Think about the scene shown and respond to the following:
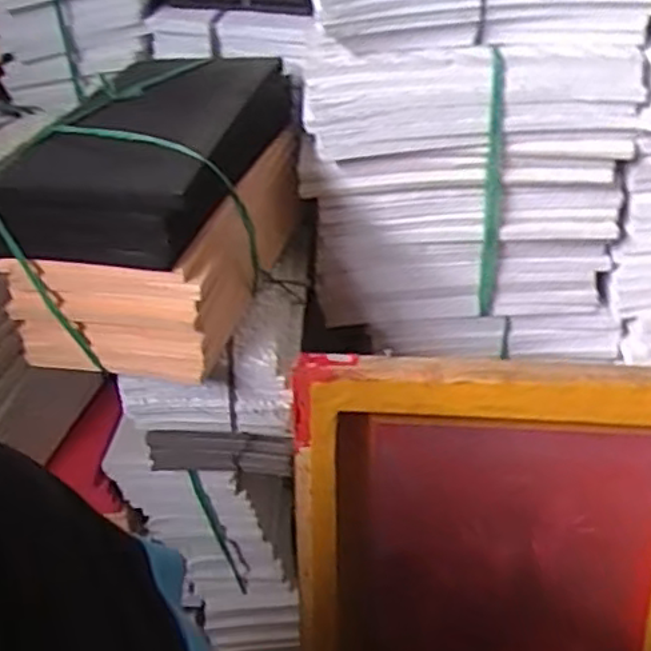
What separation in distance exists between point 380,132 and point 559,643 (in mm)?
479

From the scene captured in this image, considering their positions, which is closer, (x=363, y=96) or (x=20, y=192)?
(x=20, y=192)

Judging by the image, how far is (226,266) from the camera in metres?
0.623

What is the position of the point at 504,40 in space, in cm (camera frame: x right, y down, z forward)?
(15.2, -23.9, 66.4)

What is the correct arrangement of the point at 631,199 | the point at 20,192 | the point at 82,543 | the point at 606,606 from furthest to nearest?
the point at 631,199, the point at 606,606, the point at 20,192, the point at 82,543

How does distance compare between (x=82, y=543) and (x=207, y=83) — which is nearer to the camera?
(x=82, y=543)

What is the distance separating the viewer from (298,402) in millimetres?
619

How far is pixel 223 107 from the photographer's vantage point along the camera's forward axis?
24.97 inches

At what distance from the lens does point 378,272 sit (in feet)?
2.480

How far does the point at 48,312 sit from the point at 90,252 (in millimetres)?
71

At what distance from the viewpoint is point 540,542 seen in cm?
65.3

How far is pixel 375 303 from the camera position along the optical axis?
78.1cm

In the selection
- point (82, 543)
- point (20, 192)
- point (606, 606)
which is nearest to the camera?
point (82, 543)

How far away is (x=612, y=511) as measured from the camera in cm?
63.5

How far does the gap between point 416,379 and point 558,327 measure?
27.5cm

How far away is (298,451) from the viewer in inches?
24.64

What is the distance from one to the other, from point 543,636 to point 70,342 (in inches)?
18.90

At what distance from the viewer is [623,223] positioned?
0.734m

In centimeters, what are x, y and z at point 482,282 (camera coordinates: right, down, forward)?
(15.6, -4.3, 76.8)

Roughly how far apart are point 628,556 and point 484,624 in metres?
0.141

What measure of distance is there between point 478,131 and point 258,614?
0.525 meters

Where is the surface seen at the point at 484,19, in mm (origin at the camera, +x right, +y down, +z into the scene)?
(132, -253, 654)

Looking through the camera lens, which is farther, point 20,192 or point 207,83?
point 207,83
